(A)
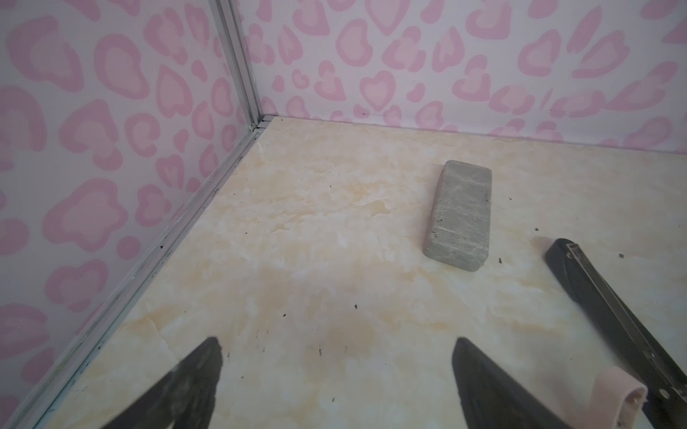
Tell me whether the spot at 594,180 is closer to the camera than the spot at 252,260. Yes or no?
no
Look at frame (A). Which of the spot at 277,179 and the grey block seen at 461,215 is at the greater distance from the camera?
the spot at 277,179
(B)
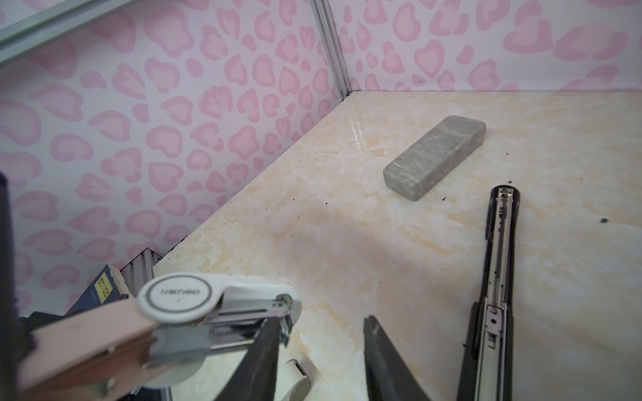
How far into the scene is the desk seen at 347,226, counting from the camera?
14.3 in
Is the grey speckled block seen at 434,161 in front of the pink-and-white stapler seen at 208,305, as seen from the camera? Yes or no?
no
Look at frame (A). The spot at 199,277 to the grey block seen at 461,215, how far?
13.3 in
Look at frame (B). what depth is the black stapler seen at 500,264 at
8.7 in
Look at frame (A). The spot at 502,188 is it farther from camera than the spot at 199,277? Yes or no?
yes
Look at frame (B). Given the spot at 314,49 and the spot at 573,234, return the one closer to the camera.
the spot at 573,234
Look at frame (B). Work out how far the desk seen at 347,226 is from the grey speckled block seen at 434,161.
6.2 in
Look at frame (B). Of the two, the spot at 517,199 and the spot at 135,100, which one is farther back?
the spot at 135,100
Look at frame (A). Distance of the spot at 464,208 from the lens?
12.2 in
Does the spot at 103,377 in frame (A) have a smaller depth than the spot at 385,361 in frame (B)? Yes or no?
no
